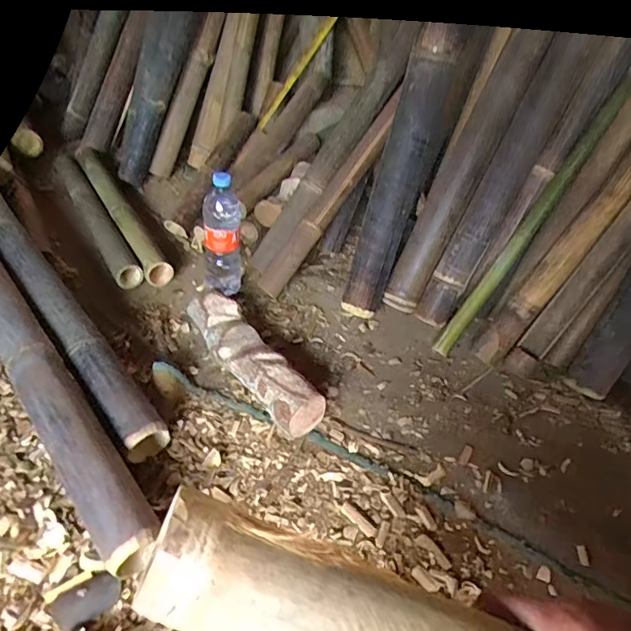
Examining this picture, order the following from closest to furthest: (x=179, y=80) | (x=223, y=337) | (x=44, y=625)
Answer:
(x=44, y=625), (x=223, y=337), (x=179, y=80)

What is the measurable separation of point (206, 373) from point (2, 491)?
31.3 centimetres

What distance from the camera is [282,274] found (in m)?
0.96

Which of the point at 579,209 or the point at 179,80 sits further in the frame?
the point at 179,80

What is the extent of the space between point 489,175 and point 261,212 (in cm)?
44.3

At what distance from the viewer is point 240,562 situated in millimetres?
261

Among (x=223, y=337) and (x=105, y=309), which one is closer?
(x=223, y=337)

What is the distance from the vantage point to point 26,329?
0.72 metres

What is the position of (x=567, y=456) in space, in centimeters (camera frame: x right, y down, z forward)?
(36.4, 20.4, 72.2)

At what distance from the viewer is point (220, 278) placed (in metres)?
0.98

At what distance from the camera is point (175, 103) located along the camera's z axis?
49.14 inches

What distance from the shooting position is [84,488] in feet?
1.89

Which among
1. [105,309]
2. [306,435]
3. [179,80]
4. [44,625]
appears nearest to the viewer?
[44,625]

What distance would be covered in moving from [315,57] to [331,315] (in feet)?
2.39

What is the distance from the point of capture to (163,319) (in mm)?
905

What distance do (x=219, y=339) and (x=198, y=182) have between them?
497mm

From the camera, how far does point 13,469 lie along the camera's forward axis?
661 millimetres

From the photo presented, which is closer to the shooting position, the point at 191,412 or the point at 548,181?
the point at 191,412

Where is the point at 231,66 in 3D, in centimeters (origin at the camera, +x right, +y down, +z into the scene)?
(-19.9, -59.1, 118.5)

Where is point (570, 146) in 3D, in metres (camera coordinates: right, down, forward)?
(0.463, -0.308, 0.908)

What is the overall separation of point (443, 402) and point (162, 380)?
0.43 metres

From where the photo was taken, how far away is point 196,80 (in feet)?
4.09

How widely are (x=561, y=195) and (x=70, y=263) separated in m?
0.92
